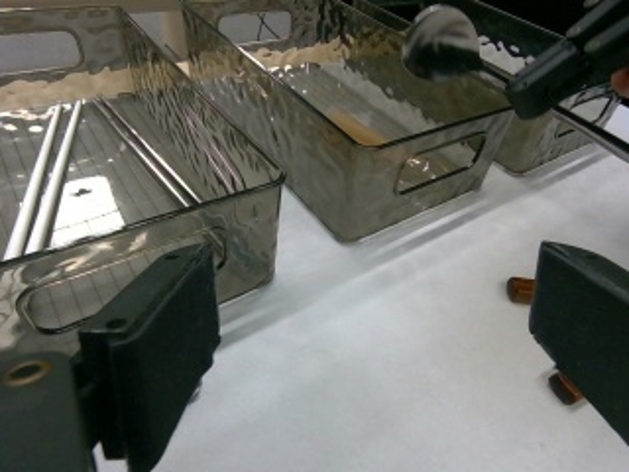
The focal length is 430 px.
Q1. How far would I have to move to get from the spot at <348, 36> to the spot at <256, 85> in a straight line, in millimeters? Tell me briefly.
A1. The 3D distance between the spot at <348, 36> and the spot at <256, 85> comes to 174 mm.

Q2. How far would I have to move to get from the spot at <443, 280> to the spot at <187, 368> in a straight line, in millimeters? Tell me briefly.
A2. The 3D distance between the spot at <443, 280> and the spot at <187, 368> comes to 216 mm.

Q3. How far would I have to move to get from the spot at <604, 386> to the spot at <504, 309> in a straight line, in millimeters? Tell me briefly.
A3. The 3D distance between the spot at <604, 386> and the spot at <504, 309> comes to 198 mm.

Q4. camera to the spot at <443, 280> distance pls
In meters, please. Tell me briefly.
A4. Along the camera's viewing axis, the spot at <443, 280> is 0.270 m out.

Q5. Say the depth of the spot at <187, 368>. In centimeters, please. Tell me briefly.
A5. Relative to the camera, the spot at <187, 368> sits at a depth of 8.1 cm.

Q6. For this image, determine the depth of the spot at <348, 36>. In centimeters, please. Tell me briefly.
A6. The spot at <348, 36> is at a depth of 43.1 cm.

